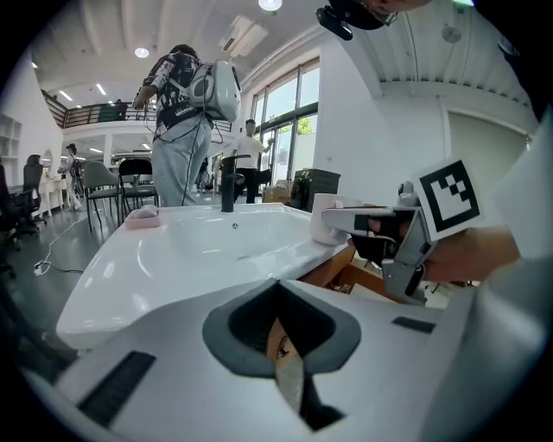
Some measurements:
Tell me the distance between the camera and the mug. (Unit: m)
Write 'can't see it' for anything that's not in the picture.
=> Somewhere near 0.22 meters.
how far is pixel (361, 116) from the person at (186, 111) in real life
(Unit: m)
Write 'can't see it' for anything that's not in the picture.
=> Around 2.55 meters, point to point.
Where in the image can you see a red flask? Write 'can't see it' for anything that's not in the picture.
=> can't see it
Calculate the distance from pixel (271, 154) to pixel (359, 196). (Unit: m)
=> Roughly 2.93 meters in a straight line.
